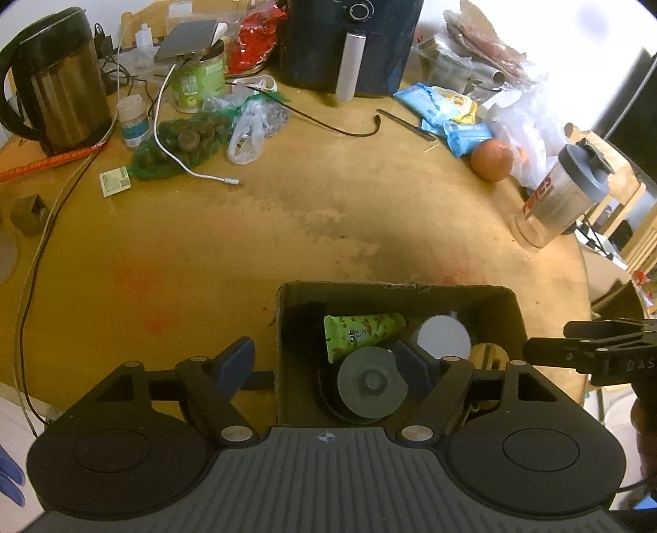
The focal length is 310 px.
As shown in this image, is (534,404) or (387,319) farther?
(387,319)

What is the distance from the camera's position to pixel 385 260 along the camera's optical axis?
0.330m

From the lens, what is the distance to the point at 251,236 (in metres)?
0.319

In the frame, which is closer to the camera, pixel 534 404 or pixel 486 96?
pixel 534 404

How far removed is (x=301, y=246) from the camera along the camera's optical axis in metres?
0.322

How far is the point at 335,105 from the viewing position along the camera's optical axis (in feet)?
1.551

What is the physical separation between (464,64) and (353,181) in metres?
0.348

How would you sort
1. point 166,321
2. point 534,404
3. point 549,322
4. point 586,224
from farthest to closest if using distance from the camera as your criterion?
point 586,224 → point 549,322 → point 166,321 → point 534,404

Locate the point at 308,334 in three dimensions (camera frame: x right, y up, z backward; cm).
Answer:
(-1.6, -5.2, -27.3)

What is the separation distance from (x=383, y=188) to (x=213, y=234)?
0.723 ft

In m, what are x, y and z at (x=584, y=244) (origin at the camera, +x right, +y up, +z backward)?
(0.476, 0.058, -0.411)

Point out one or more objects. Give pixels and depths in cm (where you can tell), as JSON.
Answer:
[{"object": "cardboard box", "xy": [393, 292], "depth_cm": 24.4}, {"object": "yellow case", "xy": [486, 354]}, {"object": "steel kettle", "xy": [57, 82]}, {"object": "white-capped jar", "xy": [444, 338]}, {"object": "grey round lid", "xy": [371, 381]}, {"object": "green can", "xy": [199, 85], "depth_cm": 35.8}]

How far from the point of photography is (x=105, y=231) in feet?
0.959

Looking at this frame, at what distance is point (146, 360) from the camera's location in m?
0.239

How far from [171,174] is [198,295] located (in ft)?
0.577

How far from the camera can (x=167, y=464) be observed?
47 millimetres

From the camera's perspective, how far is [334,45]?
1.274 feet

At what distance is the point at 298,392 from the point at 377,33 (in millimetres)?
497
